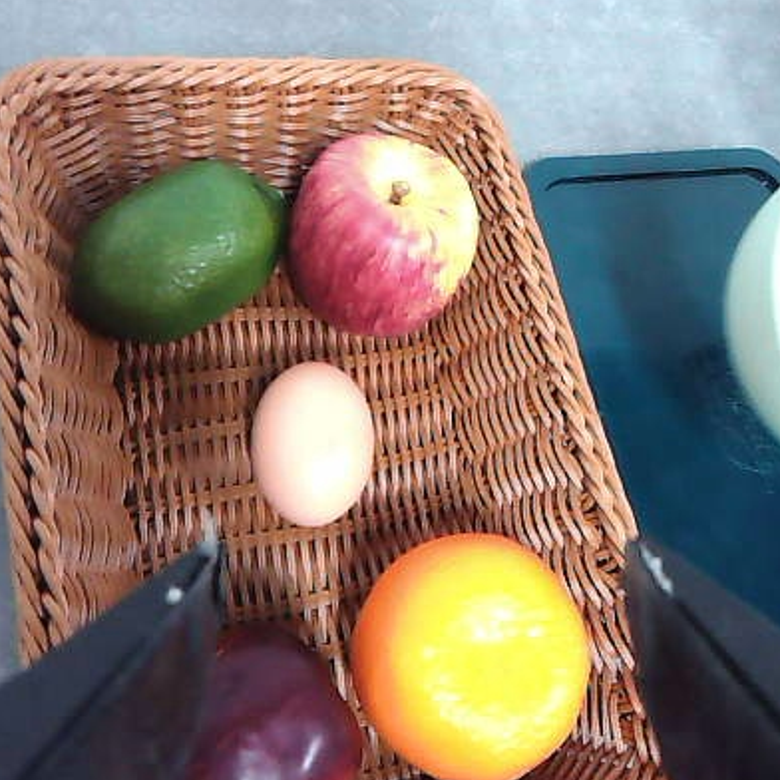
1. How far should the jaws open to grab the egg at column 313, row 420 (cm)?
That'd be about 4.2 cm.
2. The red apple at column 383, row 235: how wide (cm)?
6.8 cm
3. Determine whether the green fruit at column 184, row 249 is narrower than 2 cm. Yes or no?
No.
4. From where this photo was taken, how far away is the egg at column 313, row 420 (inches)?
Close to 12.4 in.
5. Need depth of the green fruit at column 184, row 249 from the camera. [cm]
Somewhere near 30.9 cm.
